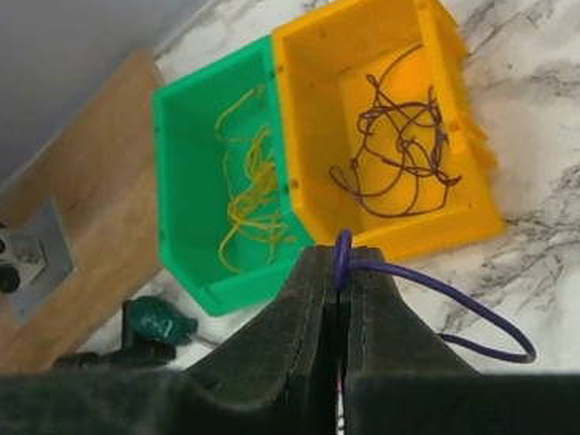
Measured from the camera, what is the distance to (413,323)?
94 millimetres

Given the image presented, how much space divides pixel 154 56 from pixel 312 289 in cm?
59.1

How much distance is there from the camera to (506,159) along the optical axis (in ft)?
1.347

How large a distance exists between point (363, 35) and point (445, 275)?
18.4 cm

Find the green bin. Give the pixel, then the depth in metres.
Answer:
[183,177], 0.504 metres

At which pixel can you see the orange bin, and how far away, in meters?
[450,216], 0.381 meters

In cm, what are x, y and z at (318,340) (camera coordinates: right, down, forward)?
(0.4, 1.7, 9.0)

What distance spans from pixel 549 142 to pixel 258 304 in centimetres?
25.8

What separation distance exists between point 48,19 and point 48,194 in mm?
184

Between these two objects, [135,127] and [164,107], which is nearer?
[164,107]

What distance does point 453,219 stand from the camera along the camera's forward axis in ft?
1.252

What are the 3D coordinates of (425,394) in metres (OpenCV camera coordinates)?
(0.007, 0.009, 0.033)

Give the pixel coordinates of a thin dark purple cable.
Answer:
[482,310]

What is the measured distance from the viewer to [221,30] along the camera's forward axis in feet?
1.992

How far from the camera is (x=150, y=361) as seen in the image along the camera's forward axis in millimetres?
539

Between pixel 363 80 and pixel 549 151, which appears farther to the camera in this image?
pixel 363 80

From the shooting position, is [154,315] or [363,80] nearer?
[363,80]

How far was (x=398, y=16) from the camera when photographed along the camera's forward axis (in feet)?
1.417

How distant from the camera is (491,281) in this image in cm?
40.1

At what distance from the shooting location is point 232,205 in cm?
53.3
